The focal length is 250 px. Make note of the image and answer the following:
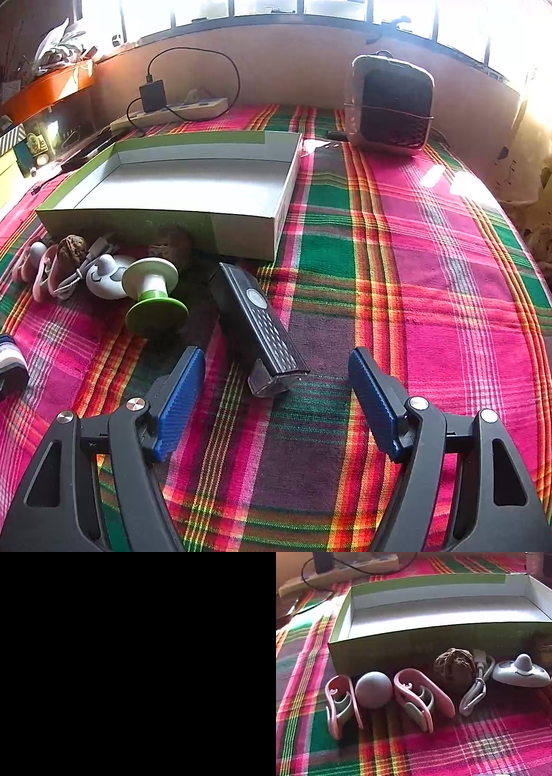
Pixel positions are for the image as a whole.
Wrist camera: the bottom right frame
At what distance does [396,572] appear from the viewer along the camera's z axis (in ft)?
1.547

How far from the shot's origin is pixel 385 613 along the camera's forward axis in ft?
0.981

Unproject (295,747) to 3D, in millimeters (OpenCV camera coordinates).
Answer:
(-87, 52, 154)

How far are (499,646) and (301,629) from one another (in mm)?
248

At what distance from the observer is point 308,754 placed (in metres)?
0.148

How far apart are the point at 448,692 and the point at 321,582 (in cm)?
41.7

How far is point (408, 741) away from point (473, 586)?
0.788 feet

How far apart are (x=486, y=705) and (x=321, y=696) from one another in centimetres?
13.1

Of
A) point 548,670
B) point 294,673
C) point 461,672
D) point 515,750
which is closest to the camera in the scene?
point 515,750

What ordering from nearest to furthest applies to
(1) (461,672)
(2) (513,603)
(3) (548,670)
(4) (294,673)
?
(1) (461,672) < (3) (548,670) < (4) (294,673) < (2) (513,603)

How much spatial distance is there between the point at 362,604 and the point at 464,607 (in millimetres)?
128

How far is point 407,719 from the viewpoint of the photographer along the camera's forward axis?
16.2cm

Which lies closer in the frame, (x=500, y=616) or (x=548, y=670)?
(x=548, y=670)

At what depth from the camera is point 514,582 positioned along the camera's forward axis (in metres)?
0.314

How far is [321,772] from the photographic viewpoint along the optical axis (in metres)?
0.136

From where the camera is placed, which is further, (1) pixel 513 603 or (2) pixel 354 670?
(1) pixel 513 603

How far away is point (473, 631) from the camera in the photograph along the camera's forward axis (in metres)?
0.190

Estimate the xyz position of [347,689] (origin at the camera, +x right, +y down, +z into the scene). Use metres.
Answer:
(-0.048, 0.016, 0.173)

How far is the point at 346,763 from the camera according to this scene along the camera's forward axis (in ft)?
0.456

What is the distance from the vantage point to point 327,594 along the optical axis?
41.8 centimetres

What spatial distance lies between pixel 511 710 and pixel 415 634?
90 mm

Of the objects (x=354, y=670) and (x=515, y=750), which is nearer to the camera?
(x=515, y=750)

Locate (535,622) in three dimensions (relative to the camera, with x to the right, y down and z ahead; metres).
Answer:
(0.098, -0.039, 0.189)
